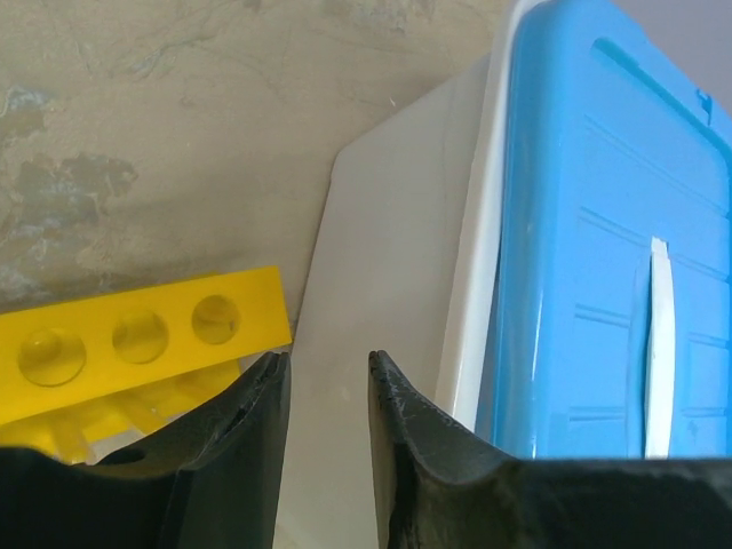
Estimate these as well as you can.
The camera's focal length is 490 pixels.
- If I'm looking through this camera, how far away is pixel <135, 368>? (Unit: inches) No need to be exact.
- Approximately 8 in.
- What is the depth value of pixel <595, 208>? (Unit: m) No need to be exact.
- 0.22 m.
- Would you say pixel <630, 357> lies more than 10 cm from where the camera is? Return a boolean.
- true
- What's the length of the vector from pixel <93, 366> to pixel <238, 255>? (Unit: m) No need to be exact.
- Approximately 0.14 m.
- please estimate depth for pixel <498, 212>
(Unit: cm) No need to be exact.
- I'd estimate 20 cm.
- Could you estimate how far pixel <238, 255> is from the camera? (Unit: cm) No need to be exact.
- Pixel <238, 255> sits about 32 cm away.
